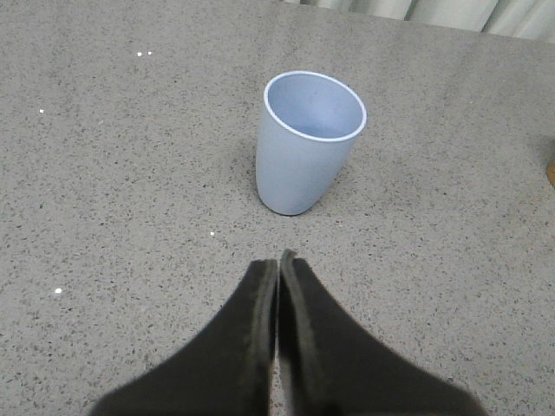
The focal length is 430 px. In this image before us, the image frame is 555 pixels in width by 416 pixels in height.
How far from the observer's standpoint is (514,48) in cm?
68.2

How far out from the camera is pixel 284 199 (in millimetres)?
351

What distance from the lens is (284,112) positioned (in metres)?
0.350

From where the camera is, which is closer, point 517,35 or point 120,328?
point 120,328

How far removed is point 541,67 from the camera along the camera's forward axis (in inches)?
25.99

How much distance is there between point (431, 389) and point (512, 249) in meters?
0.397

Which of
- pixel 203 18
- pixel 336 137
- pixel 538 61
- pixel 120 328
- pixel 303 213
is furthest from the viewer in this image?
pixel 538 61

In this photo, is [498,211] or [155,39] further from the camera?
[155,39]

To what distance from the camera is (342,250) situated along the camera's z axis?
361 mm

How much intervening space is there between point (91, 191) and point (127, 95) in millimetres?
125

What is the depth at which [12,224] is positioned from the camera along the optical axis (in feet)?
1.032

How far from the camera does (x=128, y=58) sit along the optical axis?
18.28 inches

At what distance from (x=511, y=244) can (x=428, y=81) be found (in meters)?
0.252

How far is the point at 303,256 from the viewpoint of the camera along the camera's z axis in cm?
35.0

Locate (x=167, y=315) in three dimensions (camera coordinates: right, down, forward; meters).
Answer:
(-0.076, 0.086, 0.295)

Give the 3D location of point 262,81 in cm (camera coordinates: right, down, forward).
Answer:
(-1.8, -12.4, 48.9)

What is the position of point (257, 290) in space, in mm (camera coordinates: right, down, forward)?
(-5, 22, 96)

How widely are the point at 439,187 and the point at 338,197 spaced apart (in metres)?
0.113

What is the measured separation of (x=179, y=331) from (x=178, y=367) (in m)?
0.241

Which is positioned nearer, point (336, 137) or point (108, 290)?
point (108, 290)

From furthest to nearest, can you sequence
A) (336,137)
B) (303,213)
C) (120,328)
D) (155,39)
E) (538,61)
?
(538,61)
(155,39)
(303,213)
(336,137)
(120,328)

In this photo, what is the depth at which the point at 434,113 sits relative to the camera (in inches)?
20.45

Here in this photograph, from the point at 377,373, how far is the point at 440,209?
1.250 feet
